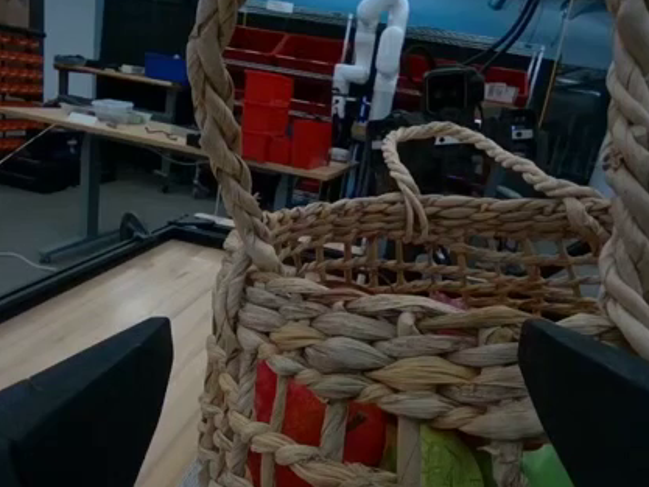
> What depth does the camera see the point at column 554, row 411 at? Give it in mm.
95
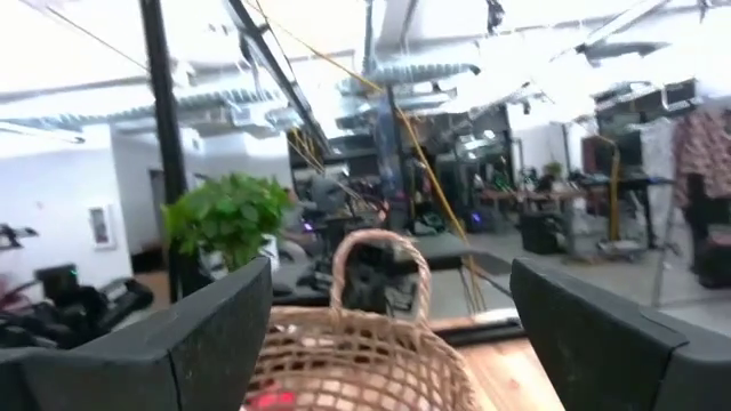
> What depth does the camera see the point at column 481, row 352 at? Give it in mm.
756
